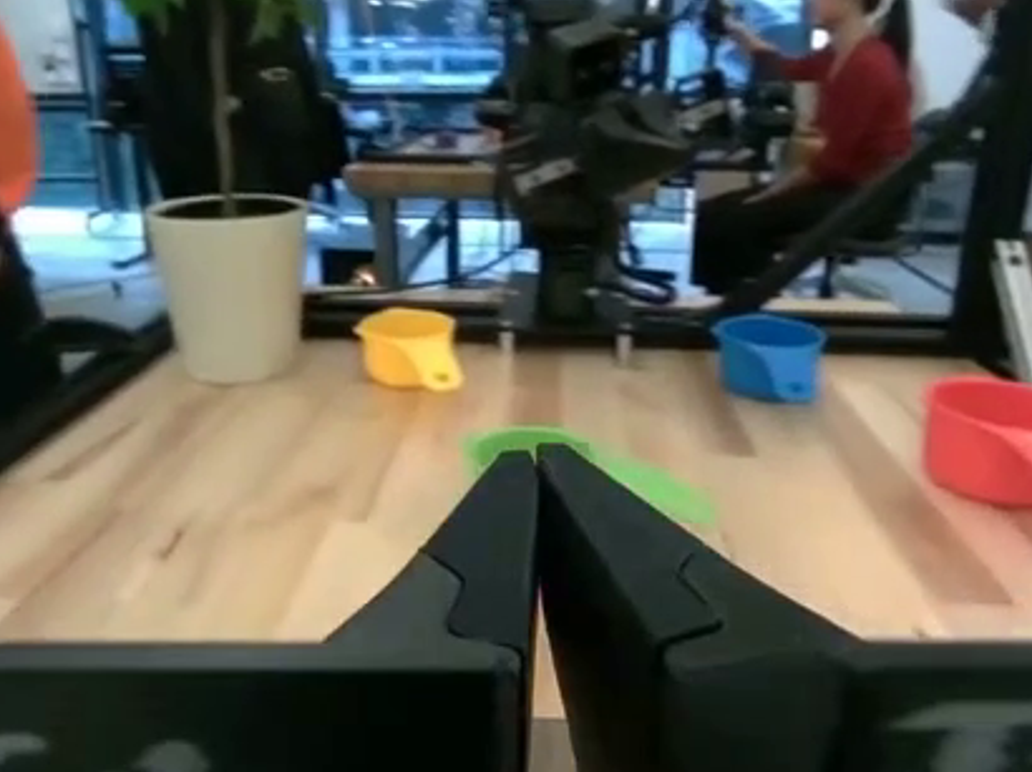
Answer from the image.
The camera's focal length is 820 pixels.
Which direction, right or left in the image, do you nudge the blue cup located at (781, 373) to move it farther from the red cup located at (1010, 453)? Left
Which side of the frame, right or left, would you cut away to lose the blue cup located at (781, 373) while keeping the red cup located at (1010, 453)? Left
